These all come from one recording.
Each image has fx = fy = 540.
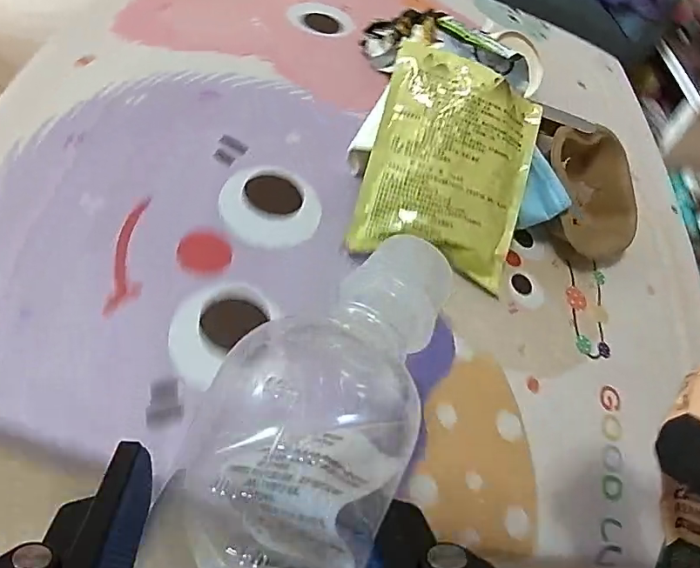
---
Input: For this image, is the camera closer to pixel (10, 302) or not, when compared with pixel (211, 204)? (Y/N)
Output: Y
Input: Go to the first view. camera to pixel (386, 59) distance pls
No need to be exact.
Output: 50 centimetres
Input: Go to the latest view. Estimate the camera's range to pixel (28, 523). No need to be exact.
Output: 80 centimetres
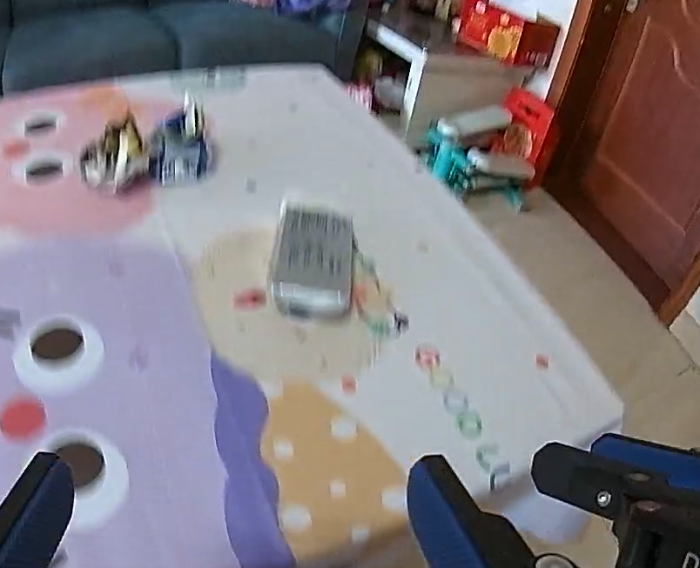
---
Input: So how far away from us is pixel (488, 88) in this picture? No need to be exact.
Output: 231 centimetres
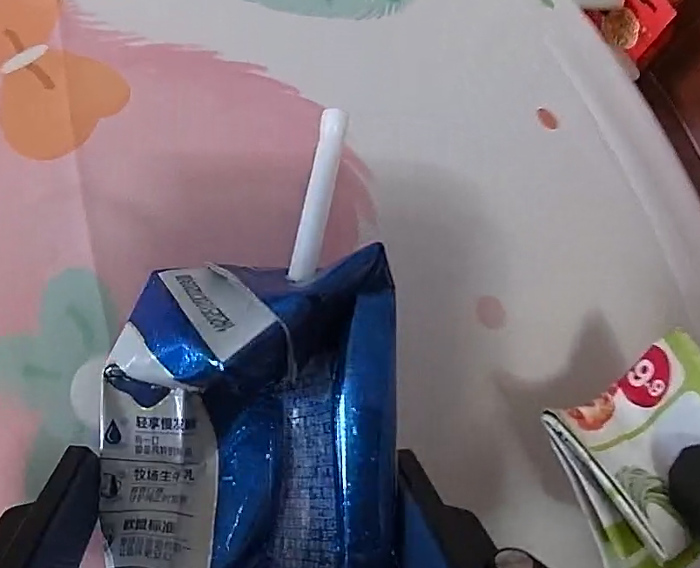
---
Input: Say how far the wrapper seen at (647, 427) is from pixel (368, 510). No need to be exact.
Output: 14 centimetres
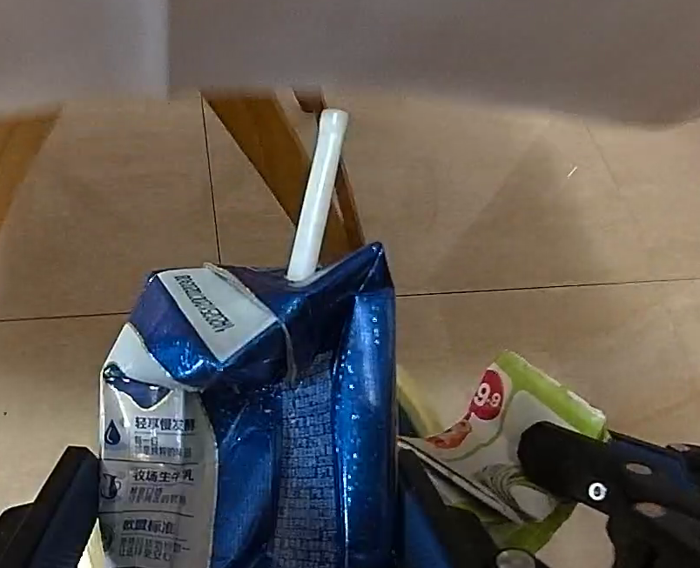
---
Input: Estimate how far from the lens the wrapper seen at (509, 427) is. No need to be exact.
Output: 16 centimetres
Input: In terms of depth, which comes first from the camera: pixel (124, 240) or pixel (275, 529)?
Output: pixel (275, 529)
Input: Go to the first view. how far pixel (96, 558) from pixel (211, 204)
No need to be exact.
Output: 33 centimetres
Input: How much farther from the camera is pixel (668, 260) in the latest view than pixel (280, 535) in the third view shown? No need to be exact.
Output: 93 centimetres
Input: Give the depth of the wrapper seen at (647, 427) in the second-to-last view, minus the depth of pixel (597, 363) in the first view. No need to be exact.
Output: -21 centimetres
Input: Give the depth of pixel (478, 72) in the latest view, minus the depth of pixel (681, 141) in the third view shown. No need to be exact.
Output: -157 centimetres
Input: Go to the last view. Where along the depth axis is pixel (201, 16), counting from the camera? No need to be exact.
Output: 13 centimetres
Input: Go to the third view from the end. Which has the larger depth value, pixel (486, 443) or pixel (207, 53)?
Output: pixel (207, 53)
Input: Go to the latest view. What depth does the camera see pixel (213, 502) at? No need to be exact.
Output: 10 centimetres
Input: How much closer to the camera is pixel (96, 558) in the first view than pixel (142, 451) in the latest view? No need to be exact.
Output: 3 centimetres
